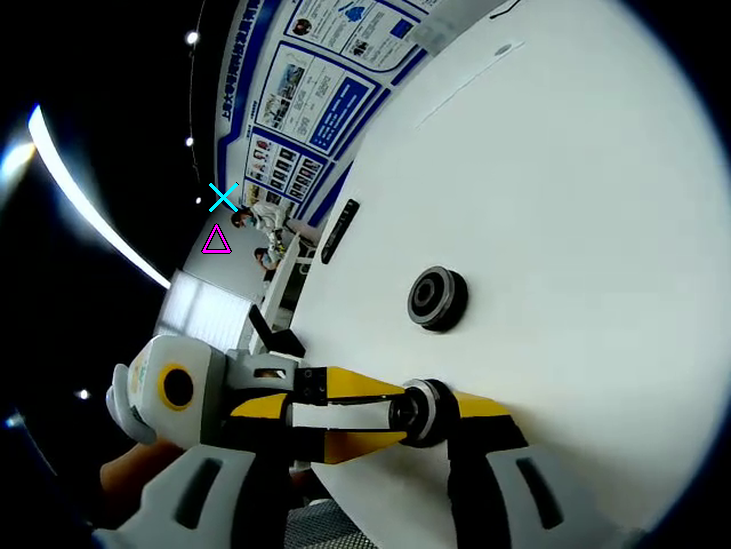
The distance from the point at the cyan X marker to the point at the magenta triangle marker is 0.8 meters.
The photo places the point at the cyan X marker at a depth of 3.5 meters.
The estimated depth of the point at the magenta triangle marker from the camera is 3.7 meters.
